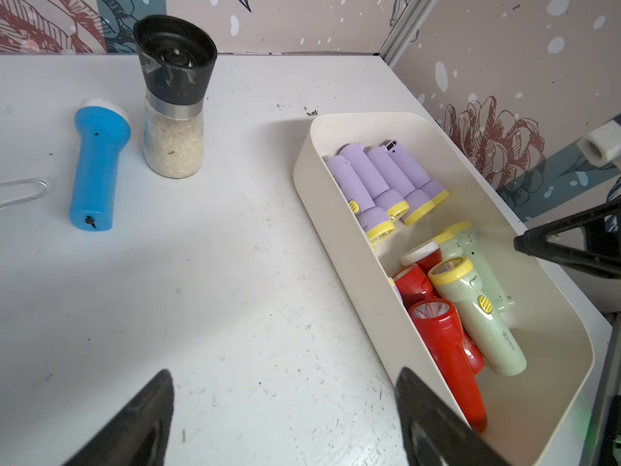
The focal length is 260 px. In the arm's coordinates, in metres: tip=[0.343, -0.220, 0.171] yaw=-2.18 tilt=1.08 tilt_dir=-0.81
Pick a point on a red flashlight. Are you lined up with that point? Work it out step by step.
Red flashlight: at (434, 315)
Going straight down, the gripper lands at: (217, 397)
Gap right in the image ≈ 0.196 m
Gap up in the image ≈ 0.065 m
Image right, in the arm's axes = (cos(yaw), sin(yaw)) = (cos(-2.18), sin(-2.18)) = (-0.572, -0.820)
Image up, in the arm's axes = (-sin(yaw), cos(yaw)) = (0.820, -0.572)
Move = gap right × image right + gap up × image up = 0.196 × (-0.572, -0.820) + 0.065 × (0.820, -0.572) = (-0.059, -0.198) m
Goal = tip + move = (0.343, -0.220) + (-0.059, -0.198) = (0.284, -0.418) m
Distance to move = √((-0.059)² + (-0.198)²) = 0.207 m
Lined up (within 0.02 m)? 0.207 ≥ 0.02, so no
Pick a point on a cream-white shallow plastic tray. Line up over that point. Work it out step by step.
Cream-white shallow plastic tray: at (528, 400)
Going straight down, the gripper lands at: (217, 397)
Gap right in the image ≈ 0.312 m
Gap up in the image ≈ -0.002 m
Image right, in the arm's axes = (cos(yaw), sin(yaw)) = (cos(-2.18), sin(-2.18)) = (-0.572, -0.820)
Image up, in the arm's axes = (-sin(yaw), cos(yaw)) = (0.820, -0.572)
Move = gap right × image right + gap up × image up = 0.312 × (-0.572, -0.820) + (-0.002) × (0.820, -0.572) = (-0.180, -0.255) m
Goal = tip + move = (0.343, -0.220) + (-0.180, -0.255) = (0.163, -0.475) m
Distance to move = √((-0.180)² + (-0.255)²) = 0.312 m
Lined up already (within 0.02 m)? 0.312 ≥ 0.02, so no
